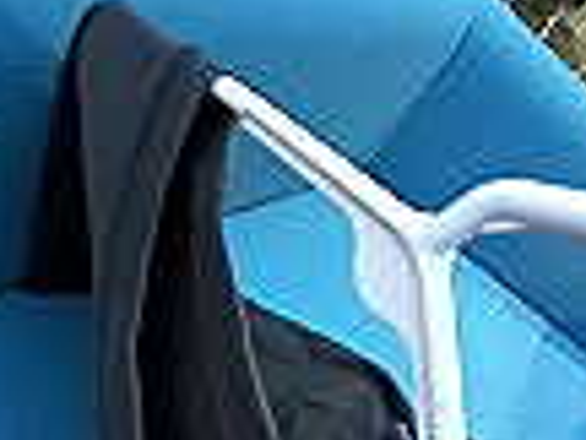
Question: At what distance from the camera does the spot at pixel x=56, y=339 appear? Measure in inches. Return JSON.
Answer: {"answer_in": 16}

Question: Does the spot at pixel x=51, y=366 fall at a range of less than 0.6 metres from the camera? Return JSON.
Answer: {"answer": true}

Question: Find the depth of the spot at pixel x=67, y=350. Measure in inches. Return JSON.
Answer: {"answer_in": 16}

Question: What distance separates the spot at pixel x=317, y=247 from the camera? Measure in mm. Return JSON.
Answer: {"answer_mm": 656}

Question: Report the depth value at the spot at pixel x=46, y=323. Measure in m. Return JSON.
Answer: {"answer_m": 0.41}

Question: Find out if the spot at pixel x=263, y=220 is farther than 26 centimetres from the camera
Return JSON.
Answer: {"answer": true}

